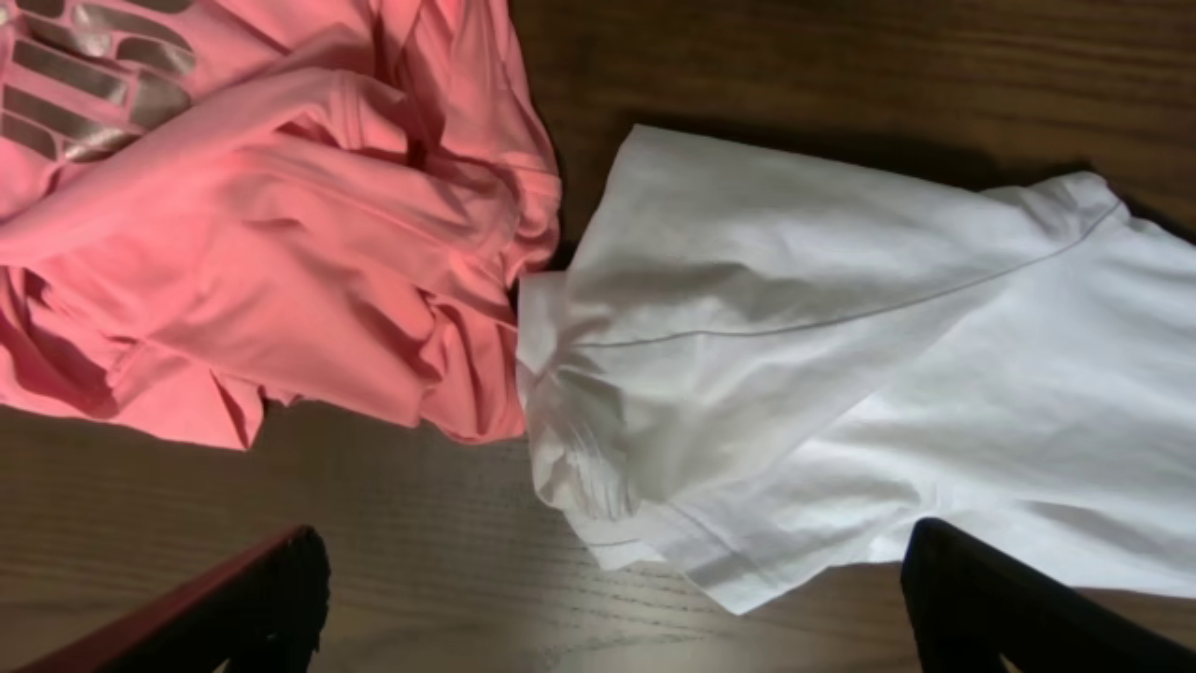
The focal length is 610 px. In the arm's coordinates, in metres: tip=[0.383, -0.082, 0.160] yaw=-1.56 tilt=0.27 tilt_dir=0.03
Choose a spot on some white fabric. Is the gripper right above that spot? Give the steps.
White fabric: pixel (845, 348)
Spot straight below the gripper: (601, 365)
Offset right in the picture ≈ 0.090 m
Offset up in the picture ≈ 0.007 m
Picture right, in the arm's axes = (cos(yaw), sin(yaw)) = (cos(-1.56), sin(-1.56)) = (0.011, -1.000)
Picture up, in the arm's axes = (-sin(yaw), cos(yaw)) = (1.000, 0.011)
Move = offset right * picture right + offset up * picture up = 0.090 * (0.011, -1.000) + 0.007 * (1.000, 0.011) = (0.008, -0.090) m
New position = tip + move = (0.383, -0.082) + (0.008, -0.090) = (0.391, -0.172) m
Distance to move = sqrt(0.008^2 + (-0.090)^2) = 0.090 m
Lined up (within 0.02 m)? 0.090 >= 0.02, so no
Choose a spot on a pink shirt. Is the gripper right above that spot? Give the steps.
Pink shirt: pixel (281, 253)
Spot straight below the gripper: (601, 365)
Offset right in the picture ≈ -0.113 m
Offset up in the picture ≈ 0.040 m
Picture right, in the arm's axes = (cos(yaw), sin(yaw)) = (cos(-1.56), sin(-1.56)) = (0.011, -1.000)
Picture up, in the arm's axes = (-sin(yaw), cos(yaw)) = (1.000, 0.011)
Move = offset right * picture right + offset up * picture up = -0.113 * (0.011, -1.000) + 0.040 * (1.000, 0.011) = (0.039, 0.113) m
New position = tip + move = (0.383, -0.082) + (0.039, 0.113) = (0.422, 0.031) m
Distance to move = sqrt(0.039^2 + 0.113^2) = 0.120 m
Lined up (within 0.02 m)? 0.120 >= 0.02, so no
